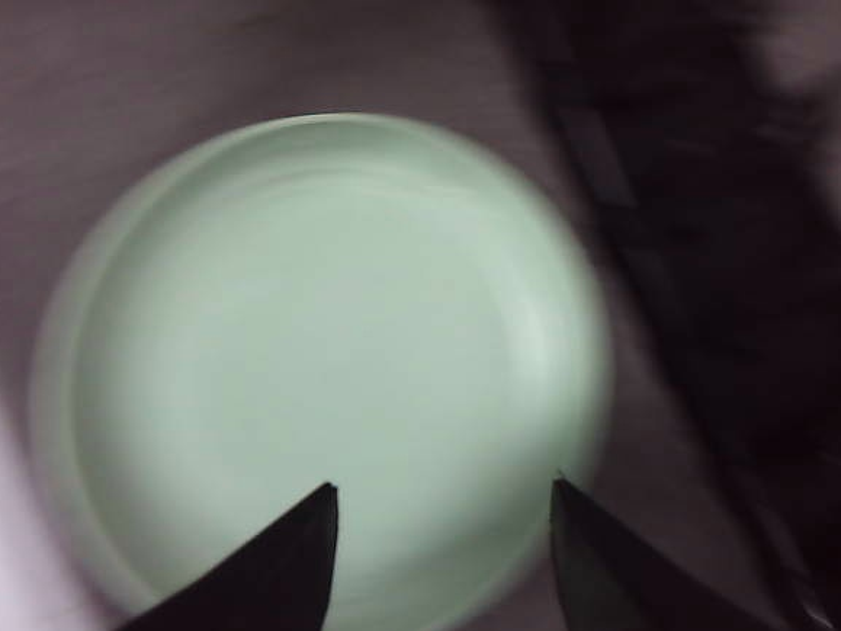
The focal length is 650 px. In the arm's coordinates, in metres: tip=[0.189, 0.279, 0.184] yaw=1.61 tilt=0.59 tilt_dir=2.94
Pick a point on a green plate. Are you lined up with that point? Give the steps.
Green plate: pixel (339, 298)
Spot straight below the gripper: (383, 491)
Error right in the image ≈ -0.022 m
Error up in the image ≈ 0.080 m
Image right, in the arm's axes = (cos(yaw), sin(yaw)) = (cos(1.61), sin(1.61)) = (-0.039, 0.999)
Image up, in the arm's axes = (-sin(yaw), cos(yaw)) = (-0.999, -0.039)
Move = error right × image right + error up × image up = -0.022 × (-0.039, 0.999) + 0.080 × (-0.999, -0.039) = (-0.079, -0.025) m
New position = tip + move = (0.189, 0.279) + (-0.079, -0.025) = (0.110, 0.254) m
Distance to move = √((-0.079)² + (-0.025)²) = 0.083 m
Lined up (within 0.02 m)? 0.083 ≥ 0.02, so no
